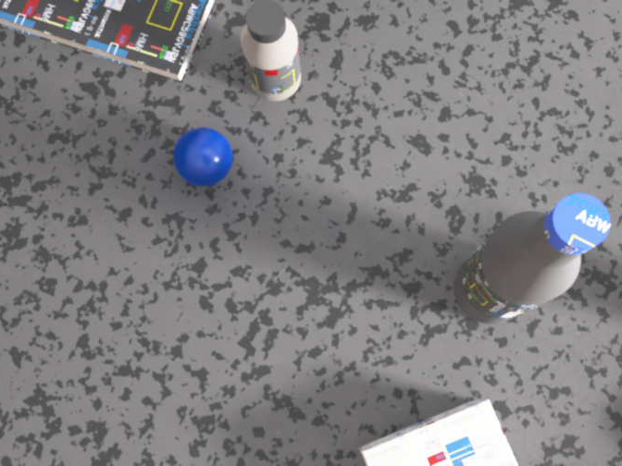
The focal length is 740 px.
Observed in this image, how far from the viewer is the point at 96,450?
594 millimetres

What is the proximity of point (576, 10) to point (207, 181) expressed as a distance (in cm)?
36.8

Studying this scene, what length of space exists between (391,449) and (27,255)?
0.34 m

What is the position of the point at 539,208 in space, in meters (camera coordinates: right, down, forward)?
(0.195, -0.021, 0.631)

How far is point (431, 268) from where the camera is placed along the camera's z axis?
621mm

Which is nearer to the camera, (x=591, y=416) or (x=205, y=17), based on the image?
(x=591, y=416)

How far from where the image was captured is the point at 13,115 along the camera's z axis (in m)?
0.66

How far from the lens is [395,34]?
0.67 meters

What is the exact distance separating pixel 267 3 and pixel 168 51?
0.13 metres

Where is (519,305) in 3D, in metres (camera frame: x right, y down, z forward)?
(0.141, 0.049, 0.499)

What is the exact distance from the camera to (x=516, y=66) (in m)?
0.66

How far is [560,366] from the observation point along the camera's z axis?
0.60 m

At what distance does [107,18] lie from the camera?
0.66 metres

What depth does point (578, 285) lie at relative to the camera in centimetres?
61.5

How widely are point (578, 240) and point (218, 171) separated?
31.3 centimetres

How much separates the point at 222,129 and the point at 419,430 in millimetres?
306

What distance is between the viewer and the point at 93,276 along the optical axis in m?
0.63

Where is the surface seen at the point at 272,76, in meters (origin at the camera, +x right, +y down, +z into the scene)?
(-0.032, -0.129, 0.610)

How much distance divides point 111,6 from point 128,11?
16 mm

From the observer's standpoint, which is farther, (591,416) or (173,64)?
(173,64)
